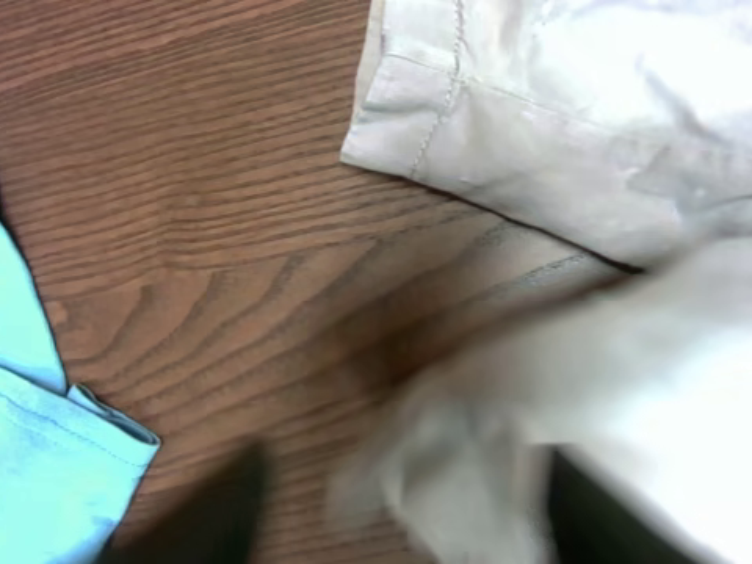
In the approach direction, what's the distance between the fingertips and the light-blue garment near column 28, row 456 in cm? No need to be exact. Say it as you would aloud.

Seven centimetres.

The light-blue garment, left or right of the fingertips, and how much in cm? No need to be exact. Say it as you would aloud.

Left by fifteen centimetres.

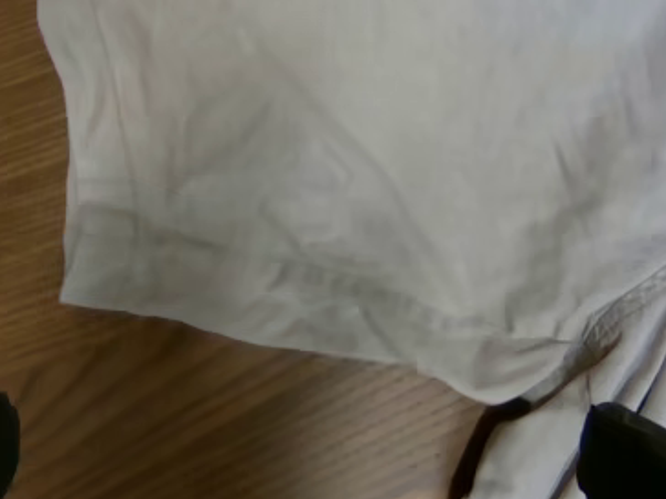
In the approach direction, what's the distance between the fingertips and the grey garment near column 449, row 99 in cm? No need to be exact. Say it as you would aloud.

Twenty-two centimetres.

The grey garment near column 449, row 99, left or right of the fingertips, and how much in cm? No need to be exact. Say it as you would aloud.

Right by seven centimetres.

